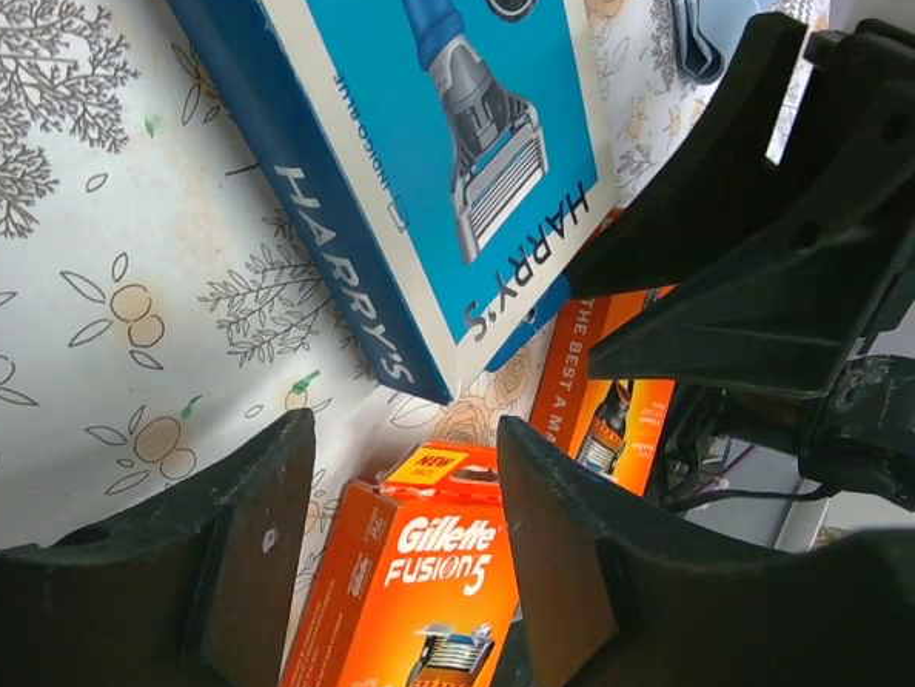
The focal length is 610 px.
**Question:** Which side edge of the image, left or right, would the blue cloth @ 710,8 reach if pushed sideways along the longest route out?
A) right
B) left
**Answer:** B

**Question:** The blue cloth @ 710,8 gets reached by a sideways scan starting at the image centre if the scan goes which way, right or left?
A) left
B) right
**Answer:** B

